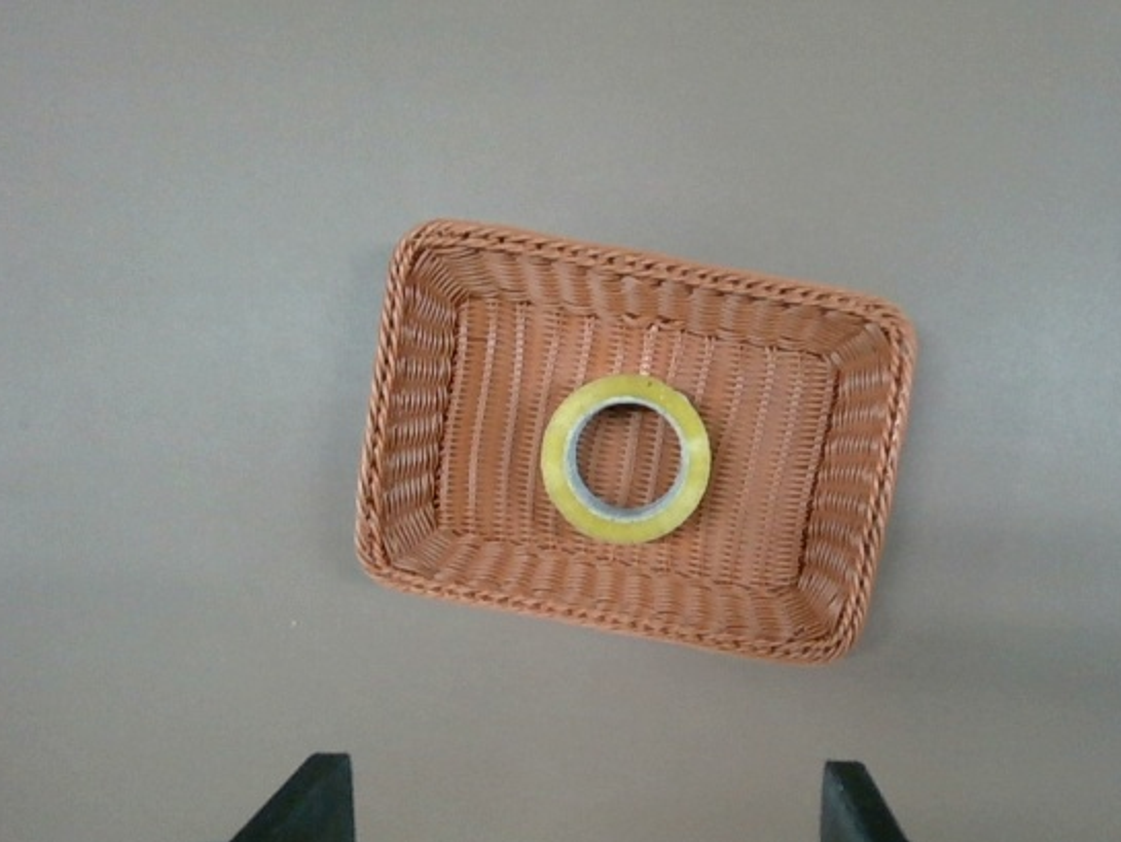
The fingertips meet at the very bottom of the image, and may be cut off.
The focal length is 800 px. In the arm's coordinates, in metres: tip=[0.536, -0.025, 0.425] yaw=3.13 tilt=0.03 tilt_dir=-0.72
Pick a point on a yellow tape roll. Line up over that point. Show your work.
Yellow tape roll: at (607, 523)
Spot straight below the gripper: (640, 548)
Offset right in the image ≈ -0.020 m
Offset up in the image ≈ 0.022 m
Image right, in the arm's axes = (cos(yaw), sin(yaw)) = (cos(3.13), sin(3.13)) = (-1.000, 0.012)
Image up, in the arm's axes = (-sin(yaw), cos(yaw)) = (-0.012, -1.000)
Move = offset right · image right + offset up · image up = -0.020 · (-1.000, 0.012) + 0.022 · (-0.012, -1.000) = (0.020, -0.022) m
New position = tip + move = (0.536, -0.025) + (0.020, -0.022) = (0.556, -0.047) m
Distance to move = √(0.020² + (-0.022)²) = 0.030 m
Lined up to begin with (within 0.02 m)? 0.030 ≥ 0.02, so no
